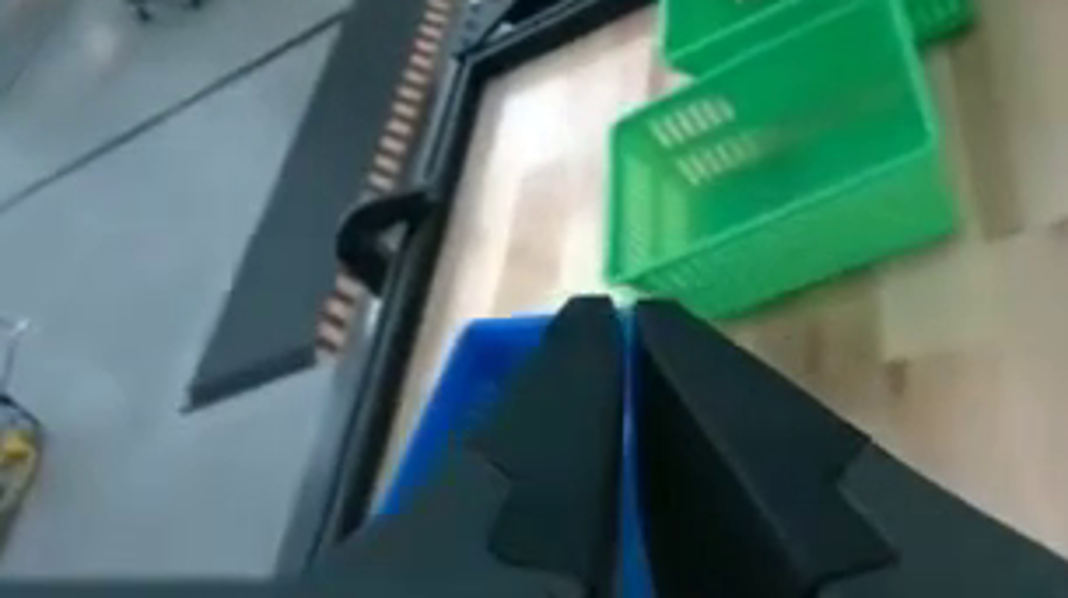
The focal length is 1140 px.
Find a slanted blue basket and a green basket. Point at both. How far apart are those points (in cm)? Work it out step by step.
Slanted blue basket: pixel (477, 351), depth ≈ 49.3 cm
Green basket: pixel (817, 134), depth ≈ 55.4 cm
Offset across the image ≈ 18.9 cm
Depth offset = 55.4 - 49.3 = 6.1 cm
Straight-line distance = sqrt(offset across the image^2 + depth offset^2) = sqrt(18.9^2 + 6.1^2) = 19.9 cm
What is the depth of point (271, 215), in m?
2.93
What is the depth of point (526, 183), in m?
0.69
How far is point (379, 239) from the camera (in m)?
0.72
